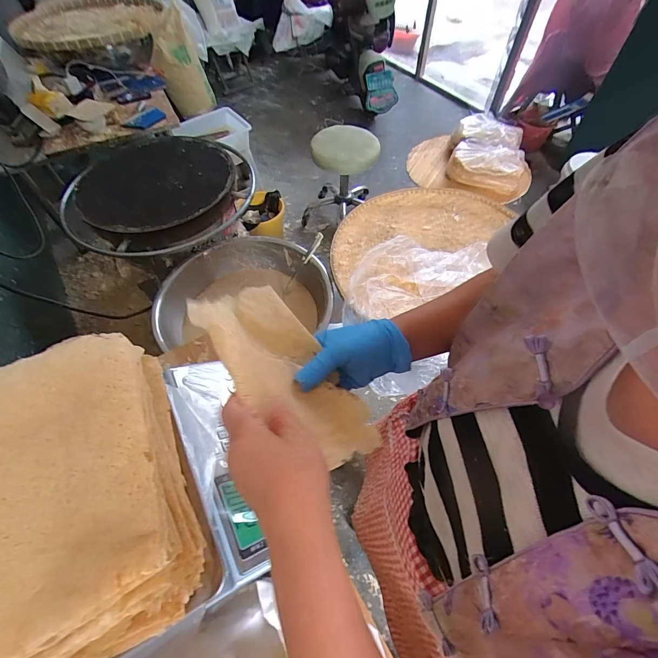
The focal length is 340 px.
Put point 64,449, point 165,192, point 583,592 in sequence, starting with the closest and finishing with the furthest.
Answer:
point 583,592 → point 64,449 → point 165,192

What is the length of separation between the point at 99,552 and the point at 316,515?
204 mm

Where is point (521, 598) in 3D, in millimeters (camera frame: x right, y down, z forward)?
(103, 144, 182)

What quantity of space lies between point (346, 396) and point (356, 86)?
2.513 meters

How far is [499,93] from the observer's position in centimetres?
210.7

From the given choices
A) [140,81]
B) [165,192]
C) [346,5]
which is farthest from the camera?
[140,81]

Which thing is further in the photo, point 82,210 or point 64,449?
point 82,210

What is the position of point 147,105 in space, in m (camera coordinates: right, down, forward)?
(-0.963, -1.186, 1.807)

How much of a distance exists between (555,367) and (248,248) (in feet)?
4.302

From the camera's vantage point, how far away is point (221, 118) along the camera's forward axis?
177.3 centimetres

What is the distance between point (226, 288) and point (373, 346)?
1171 mm

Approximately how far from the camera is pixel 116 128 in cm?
168.9

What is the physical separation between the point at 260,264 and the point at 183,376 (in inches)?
36.05

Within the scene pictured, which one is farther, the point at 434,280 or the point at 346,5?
the point at 346,5

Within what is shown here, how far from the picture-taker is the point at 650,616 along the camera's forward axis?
0.136m

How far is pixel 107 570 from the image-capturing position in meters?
0.265

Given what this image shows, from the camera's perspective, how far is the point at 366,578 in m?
1.064

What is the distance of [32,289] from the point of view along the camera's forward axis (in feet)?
4.849

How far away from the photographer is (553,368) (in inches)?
8.25

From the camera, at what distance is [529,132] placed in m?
1.904

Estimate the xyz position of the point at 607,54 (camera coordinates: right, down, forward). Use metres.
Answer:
(1.380, -1.362, 1.687)

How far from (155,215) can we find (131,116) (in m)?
0.922
